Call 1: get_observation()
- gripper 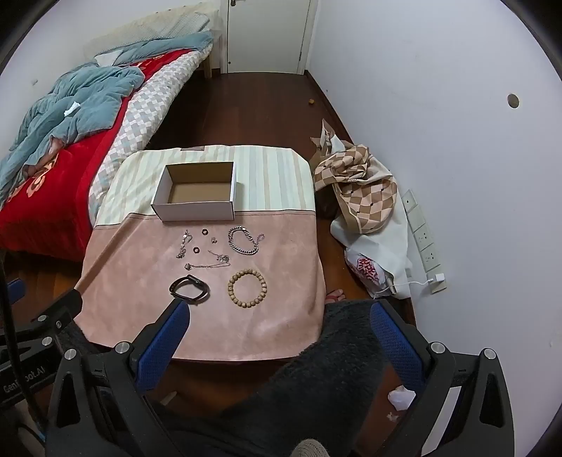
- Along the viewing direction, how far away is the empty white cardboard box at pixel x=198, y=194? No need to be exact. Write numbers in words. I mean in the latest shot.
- fifty centimetres
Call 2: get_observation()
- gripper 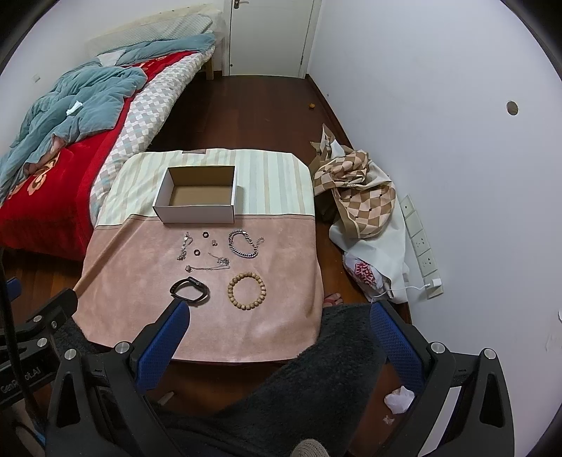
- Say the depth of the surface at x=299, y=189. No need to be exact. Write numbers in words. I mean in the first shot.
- fifty-four centimetres
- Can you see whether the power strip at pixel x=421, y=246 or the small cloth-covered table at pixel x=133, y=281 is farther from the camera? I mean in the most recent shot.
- the power strip
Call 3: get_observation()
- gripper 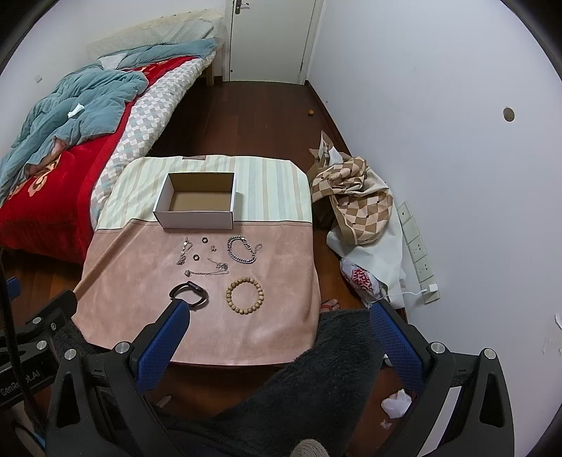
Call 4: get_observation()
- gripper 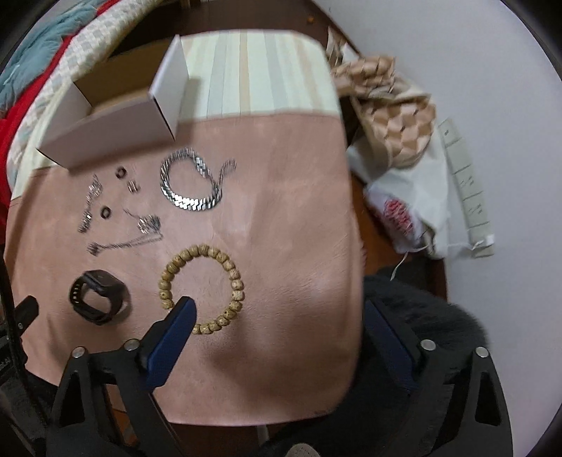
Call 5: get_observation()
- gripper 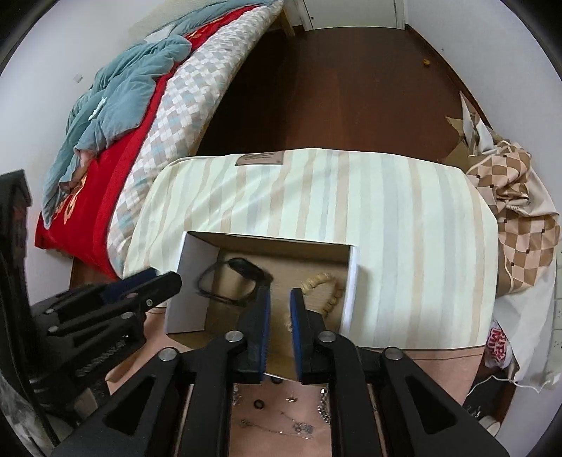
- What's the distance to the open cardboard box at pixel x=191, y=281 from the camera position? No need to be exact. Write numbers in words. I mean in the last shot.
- twenty-three centimetres
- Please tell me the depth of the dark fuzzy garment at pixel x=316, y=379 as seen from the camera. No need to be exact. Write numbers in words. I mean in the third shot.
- twenty-nine centimetres
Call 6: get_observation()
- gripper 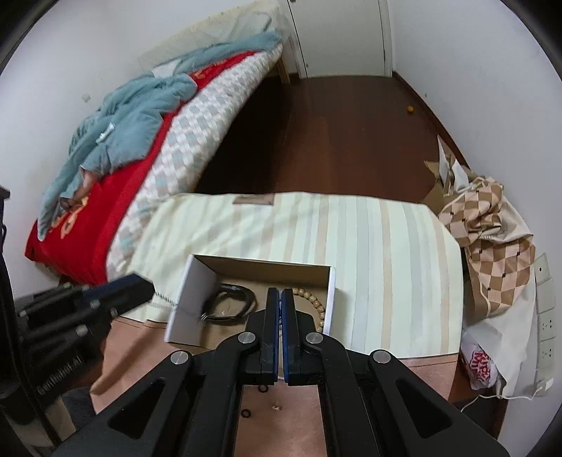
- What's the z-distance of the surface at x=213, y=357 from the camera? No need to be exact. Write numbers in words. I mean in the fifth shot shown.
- seven centimetres
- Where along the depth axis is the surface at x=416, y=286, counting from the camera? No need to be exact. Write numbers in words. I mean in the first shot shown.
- seventy-seven centimetres
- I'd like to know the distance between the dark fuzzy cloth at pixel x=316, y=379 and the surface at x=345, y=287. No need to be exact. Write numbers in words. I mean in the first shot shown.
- sixty-five centimetres
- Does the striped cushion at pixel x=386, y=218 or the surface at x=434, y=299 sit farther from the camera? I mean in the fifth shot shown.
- the striped cushion at pixel x=386, y=218
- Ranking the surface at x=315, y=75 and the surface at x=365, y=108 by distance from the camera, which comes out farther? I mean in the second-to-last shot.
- the surface at x=315, y=75
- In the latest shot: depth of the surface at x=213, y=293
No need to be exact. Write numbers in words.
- twenty-eight centimetres
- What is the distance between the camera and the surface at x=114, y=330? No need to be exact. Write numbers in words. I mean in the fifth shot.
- seven centimetres
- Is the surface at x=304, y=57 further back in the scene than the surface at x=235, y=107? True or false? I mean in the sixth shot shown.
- true
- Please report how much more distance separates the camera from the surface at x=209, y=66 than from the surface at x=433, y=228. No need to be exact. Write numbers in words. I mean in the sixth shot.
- eighty-two centimetres
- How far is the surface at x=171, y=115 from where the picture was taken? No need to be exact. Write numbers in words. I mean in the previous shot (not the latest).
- forty-three centimetres
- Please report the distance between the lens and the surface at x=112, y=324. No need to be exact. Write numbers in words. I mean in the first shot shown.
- thirty-three centimetres
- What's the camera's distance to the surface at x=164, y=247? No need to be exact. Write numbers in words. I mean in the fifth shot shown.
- thirty-one centimetres
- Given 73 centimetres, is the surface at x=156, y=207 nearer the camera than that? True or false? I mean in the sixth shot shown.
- true
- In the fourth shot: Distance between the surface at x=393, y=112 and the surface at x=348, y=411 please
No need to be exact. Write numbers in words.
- seventy-one centimetres
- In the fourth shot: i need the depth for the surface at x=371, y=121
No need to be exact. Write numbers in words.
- fifty-two centimetres
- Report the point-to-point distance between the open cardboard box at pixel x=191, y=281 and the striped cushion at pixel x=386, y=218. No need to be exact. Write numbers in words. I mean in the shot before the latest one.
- twenty-three centimetres
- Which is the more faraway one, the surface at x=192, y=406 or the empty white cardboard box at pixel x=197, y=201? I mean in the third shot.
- the surface at x=192, y=406
